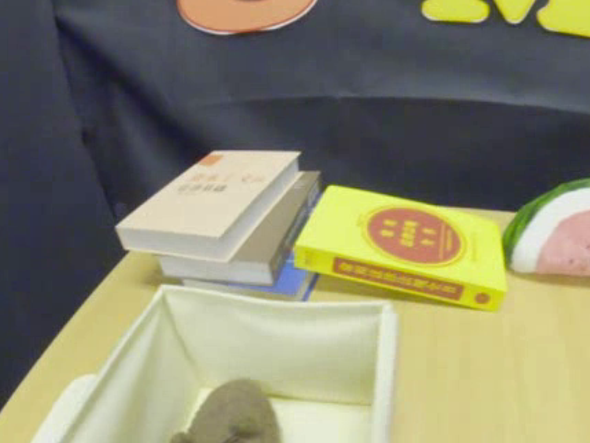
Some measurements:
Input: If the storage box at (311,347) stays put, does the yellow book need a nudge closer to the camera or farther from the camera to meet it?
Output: Closer
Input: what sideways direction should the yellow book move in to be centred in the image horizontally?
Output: Left
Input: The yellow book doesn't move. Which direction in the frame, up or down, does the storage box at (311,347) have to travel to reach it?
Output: Up
